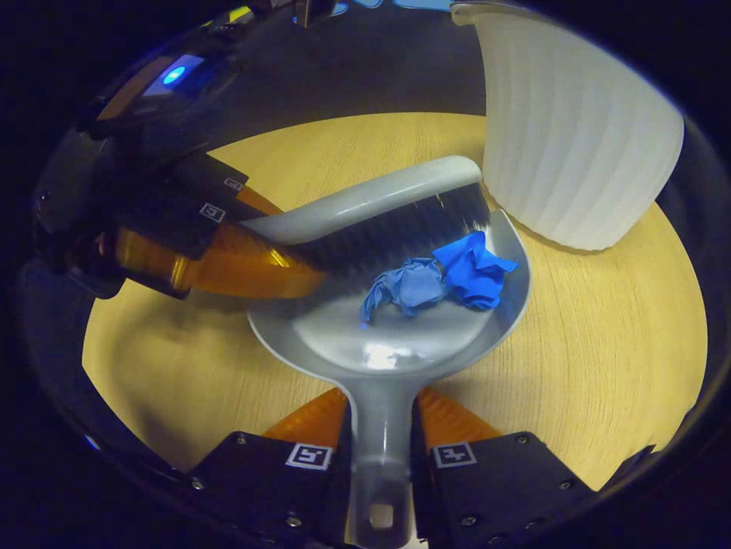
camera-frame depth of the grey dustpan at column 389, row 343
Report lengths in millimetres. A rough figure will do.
147 mm
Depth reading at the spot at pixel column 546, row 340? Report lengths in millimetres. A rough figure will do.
128 mm
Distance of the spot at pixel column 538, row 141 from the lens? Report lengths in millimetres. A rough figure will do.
96 mm
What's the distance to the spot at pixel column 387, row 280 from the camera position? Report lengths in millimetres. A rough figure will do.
164 mm
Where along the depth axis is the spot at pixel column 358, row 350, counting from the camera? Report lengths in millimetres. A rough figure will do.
148 mm
